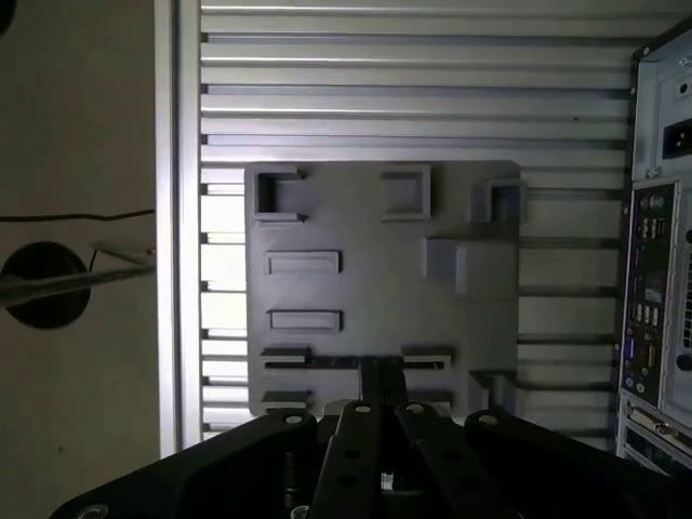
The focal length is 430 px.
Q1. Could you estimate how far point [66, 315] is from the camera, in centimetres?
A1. ~112.9 cm

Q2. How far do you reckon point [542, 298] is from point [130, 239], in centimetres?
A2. ~107.8 cm

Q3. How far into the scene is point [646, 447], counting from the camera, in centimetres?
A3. ~30.8 cm

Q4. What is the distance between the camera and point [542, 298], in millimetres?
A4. ~345 mm

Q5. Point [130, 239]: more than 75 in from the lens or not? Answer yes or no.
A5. No

